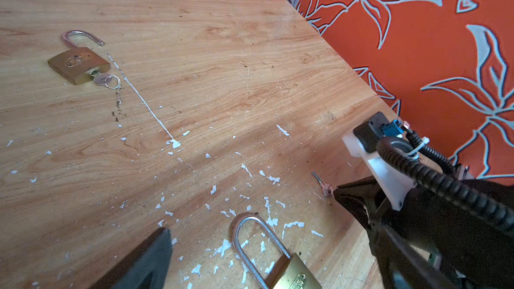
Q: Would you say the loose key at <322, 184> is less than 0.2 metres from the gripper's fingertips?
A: No.
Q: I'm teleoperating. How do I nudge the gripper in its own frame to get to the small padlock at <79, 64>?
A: Left: 0.244 metres, up: 0.024 metres, forward: 0.210 metres.
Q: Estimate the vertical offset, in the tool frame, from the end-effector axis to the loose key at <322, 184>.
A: Down: 0.153 metres.
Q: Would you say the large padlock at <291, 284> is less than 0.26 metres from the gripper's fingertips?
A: Yes.
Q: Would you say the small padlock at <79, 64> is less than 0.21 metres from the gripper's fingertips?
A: No.
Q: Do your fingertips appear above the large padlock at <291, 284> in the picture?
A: Yes.
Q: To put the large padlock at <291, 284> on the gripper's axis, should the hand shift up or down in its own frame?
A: Down.
